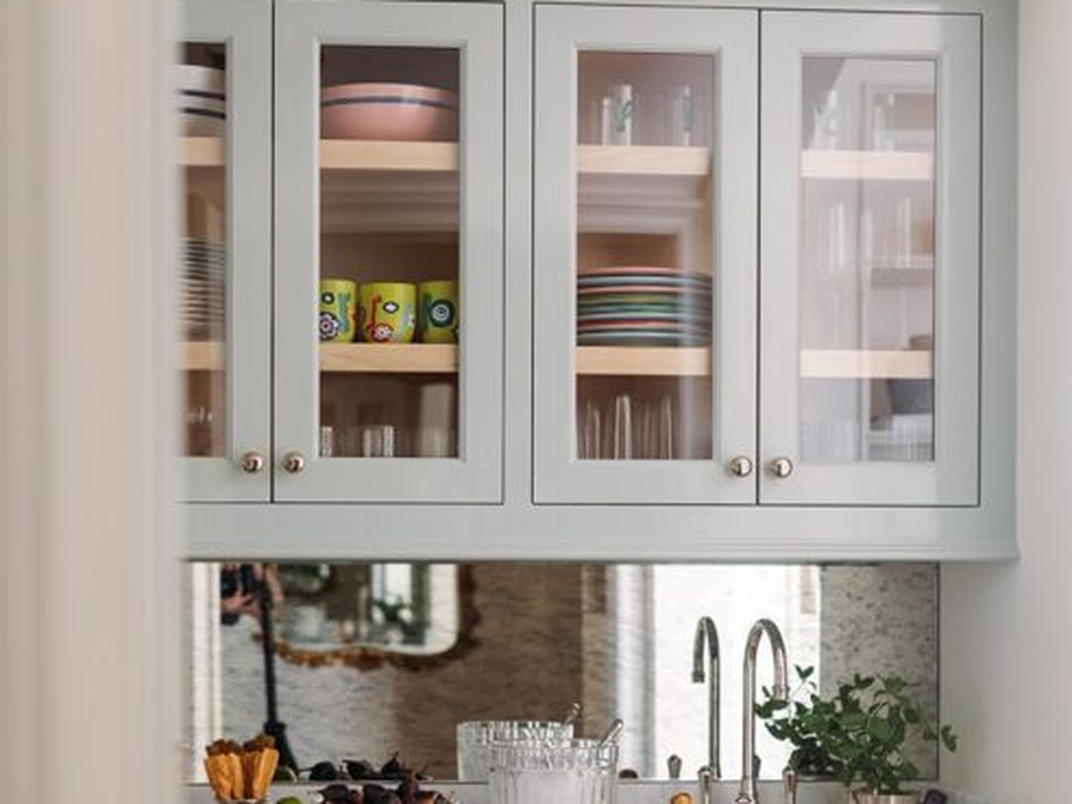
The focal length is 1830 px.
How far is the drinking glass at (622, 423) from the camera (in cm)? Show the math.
Opposite edges: (623, 393), (623, 461)
Physical size ≈ 10.2 cm
Apparent size = 461 - 393 = 68 px
Depth = focal length * physical size / apparent size = 1830 * 10.2 / 68 = 274.5 cm
